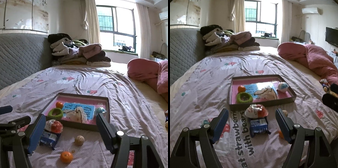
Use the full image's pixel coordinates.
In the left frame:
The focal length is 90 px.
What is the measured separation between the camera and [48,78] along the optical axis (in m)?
0.843

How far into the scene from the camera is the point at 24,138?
58mm

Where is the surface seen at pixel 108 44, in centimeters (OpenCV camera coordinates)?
(100.0, -157.8, 329.9)

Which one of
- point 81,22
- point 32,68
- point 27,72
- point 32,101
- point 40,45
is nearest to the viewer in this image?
point 32,101

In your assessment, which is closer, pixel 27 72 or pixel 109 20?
pixel 27 72

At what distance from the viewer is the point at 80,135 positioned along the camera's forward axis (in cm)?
29.9

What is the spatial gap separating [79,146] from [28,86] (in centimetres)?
64.4

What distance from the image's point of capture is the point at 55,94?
1.893 feet

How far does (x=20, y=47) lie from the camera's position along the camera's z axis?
0.831 meters

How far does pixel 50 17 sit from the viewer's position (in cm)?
168.6

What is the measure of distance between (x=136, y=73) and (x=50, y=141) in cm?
94.6

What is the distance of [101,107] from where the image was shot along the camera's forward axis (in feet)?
1.208

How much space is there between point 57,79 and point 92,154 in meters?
0.699

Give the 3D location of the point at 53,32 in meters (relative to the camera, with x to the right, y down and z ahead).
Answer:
(-0.732, -1.334, 1.994)

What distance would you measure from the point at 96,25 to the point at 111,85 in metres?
2.420

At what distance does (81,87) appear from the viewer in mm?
678

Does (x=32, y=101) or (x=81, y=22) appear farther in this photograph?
(x=81, y=22)
